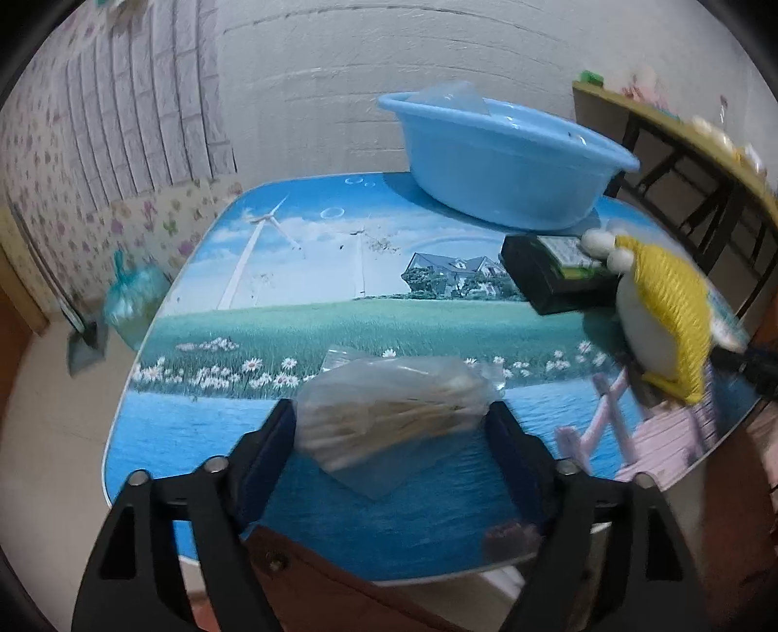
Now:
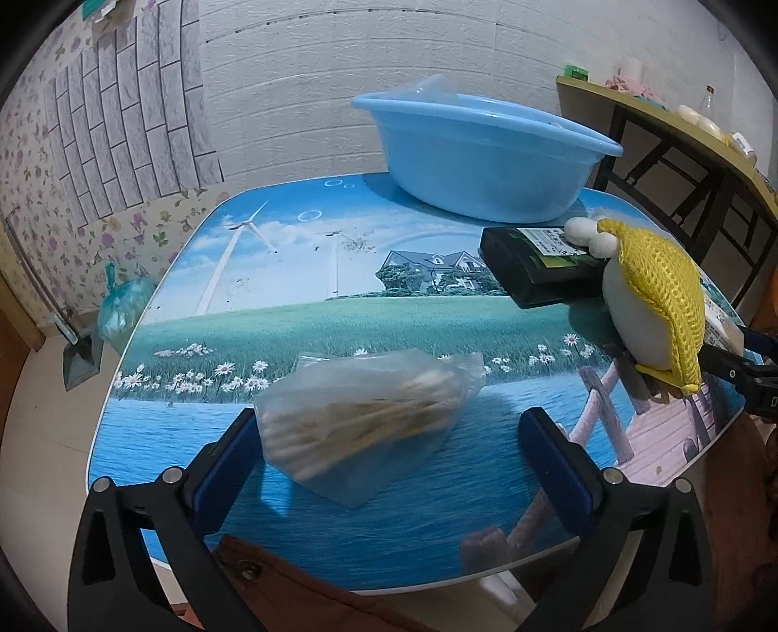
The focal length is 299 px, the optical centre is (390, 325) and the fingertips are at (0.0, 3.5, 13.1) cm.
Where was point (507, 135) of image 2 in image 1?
[529, 145]
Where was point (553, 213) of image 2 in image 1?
[570, 222]
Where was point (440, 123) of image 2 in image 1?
[465, 130]
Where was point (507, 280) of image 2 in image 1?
[527, 287]
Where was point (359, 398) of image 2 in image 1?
[396, 397]
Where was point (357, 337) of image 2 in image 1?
[385, 338]
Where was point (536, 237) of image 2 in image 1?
[555, 246]
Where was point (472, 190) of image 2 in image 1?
[493, 197]
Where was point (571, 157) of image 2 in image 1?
[589, 168]
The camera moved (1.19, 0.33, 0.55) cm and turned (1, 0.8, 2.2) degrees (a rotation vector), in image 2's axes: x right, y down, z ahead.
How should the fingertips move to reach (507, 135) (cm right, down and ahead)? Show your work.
In image 1: (529, 145)
Lens distortion: large, but it has little effect on this depth
Corrected for the turn = (529, 145) rotated by (-1, -0.8, -2.2) degrees = (516, 148)
Parallax in y = 148 − 135 = 13 px
Pixels from centre = 148 − 325 = -177 px
Depth = (focal length × move down − pixels from centre × move ahead) / parallax = (299 × 0.33 − (-177) × 0.55) / 13 = (98.67 − (-97.35)) / 13 = 196.02 / 13 = 15.1 cm
Right of the camera ≈ 7.4 cm
Down from the camera ≈ -12.1 cm
From the fingertips = (right, down, depth) − fingertips = (7.4, -12.1, 15.1) − (0.0, 3.5, 13.1) = (7.4, -15.6, 2.0) cm
Between the fingers? no
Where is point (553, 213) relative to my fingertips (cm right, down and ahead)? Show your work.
In image 1: (570, 222)
Lens distortion: too large to triangulate
Estimated depth ≈ 21.6 cm
Right of the camera ≈ 14.0 cm
Down from the camera ≈ -9.6 cm
From the fingertips = (right, down, depth) − fingertips = (14.0, -9.6, 21.6) − (0.0, 3.5, 13.1) = (14.0, -13.1, 8.5) cm
Between the fingers? no
